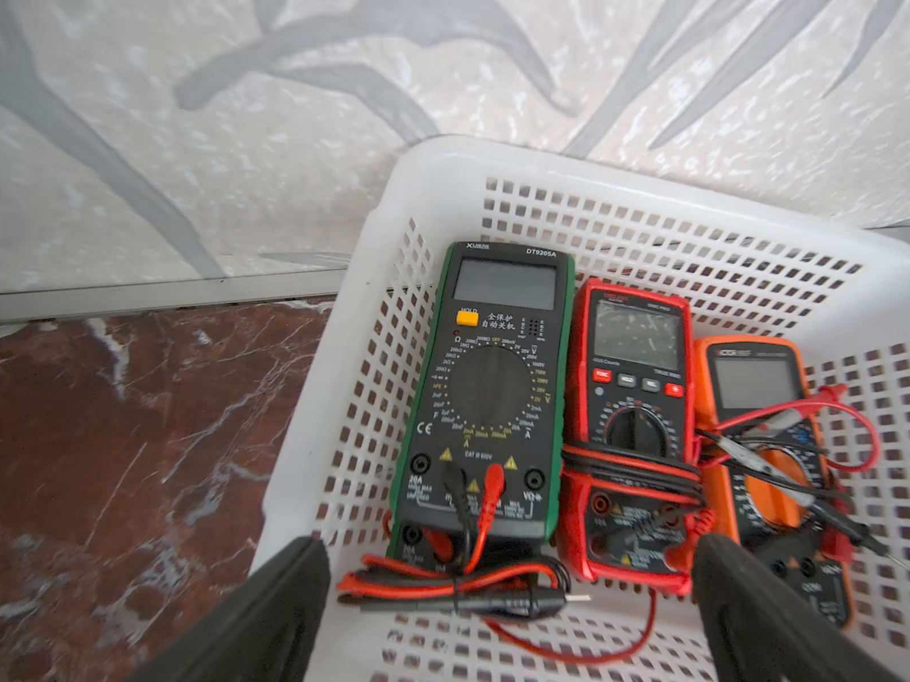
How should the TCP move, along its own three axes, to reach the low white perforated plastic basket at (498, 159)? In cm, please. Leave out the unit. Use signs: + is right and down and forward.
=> -0.6, -7.4, +18.7
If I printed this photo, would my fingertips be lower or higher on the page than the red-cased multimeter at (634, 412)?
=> lower
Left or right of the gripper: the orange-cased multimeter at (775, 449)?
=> right
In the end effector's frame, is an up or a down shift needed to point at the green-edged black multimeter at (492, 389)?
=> down
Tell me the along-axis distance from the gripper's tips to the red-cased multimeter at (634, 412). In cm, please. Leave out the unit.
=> 12.3
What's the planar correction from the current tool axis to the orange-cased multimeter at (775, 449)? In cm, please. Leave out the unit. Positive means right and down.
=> +16.9, +8.1
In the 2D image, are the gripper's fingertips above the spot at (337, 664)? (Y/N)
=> Y
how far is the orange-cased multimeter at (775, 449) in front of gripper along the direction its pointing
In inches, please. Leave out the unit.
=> 4.9
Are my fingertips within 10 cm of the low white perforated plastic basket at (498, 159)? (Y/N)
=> N
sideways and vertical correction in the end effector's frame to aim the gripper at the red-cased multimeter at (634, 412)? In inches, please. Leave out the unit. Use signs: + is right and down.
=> +2.9, +2.1
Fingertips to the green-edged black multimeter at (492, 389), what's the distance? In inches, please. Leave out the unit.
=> 4.4
